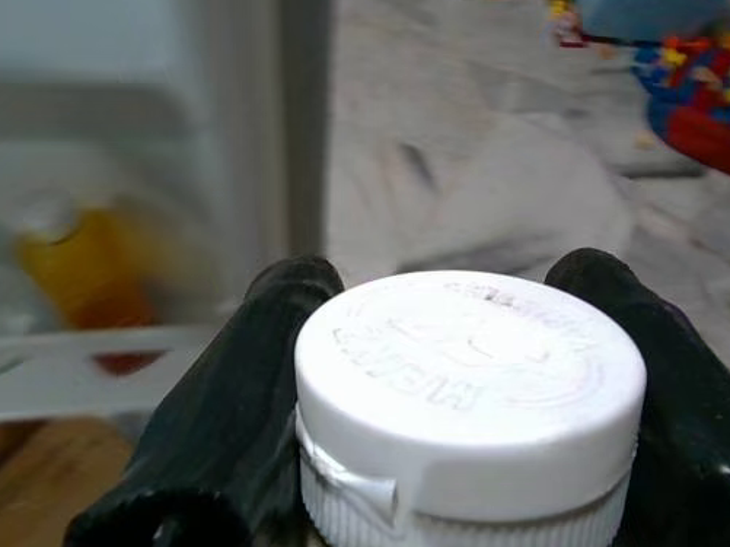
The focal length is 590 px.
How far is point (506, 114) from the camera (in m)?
1.132
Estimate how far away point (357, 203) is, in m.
0.974
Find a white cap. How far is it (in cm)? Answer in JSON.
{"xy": [472, 400], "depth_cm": 5.7}
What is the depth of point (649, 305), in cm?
7.6
